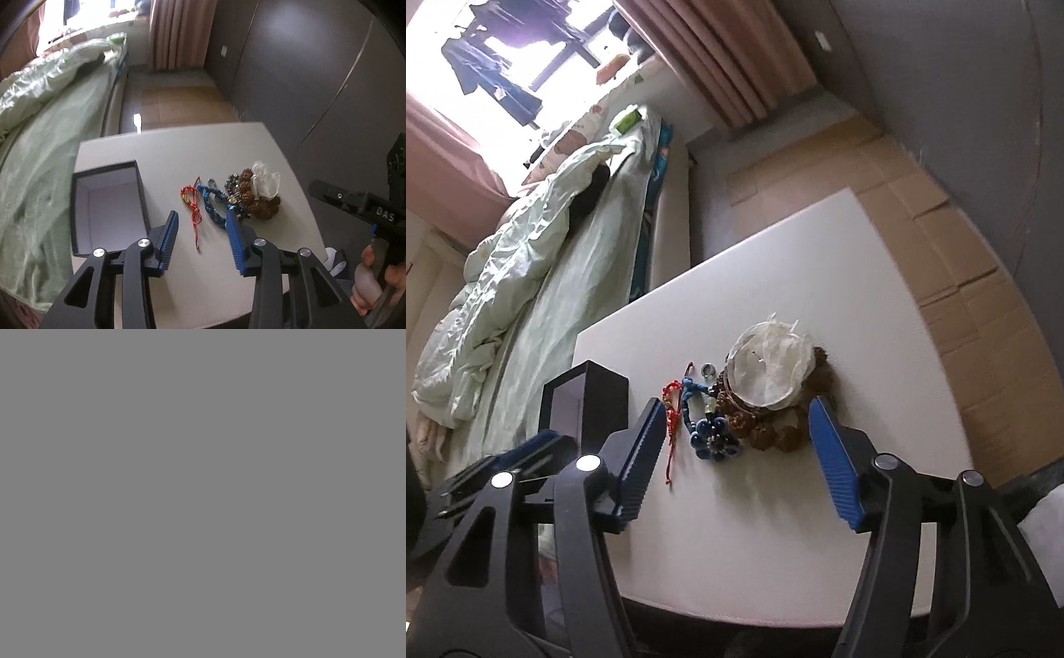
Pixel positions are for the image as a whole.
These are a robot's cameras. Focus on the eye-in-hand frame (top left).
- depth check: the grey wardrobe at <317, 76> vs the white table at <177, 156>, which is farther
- the grey wardrobe
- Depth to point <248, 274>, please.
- 2.5 inches
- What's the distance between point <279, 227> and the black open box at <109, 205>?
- 11.0 inches
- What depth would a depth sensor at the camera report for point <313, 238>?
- 8.8 inches
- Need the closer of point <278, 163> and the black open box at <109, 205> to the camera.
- the black open box at <109, 205>
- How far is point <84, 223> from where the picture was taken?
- 6.4 inches
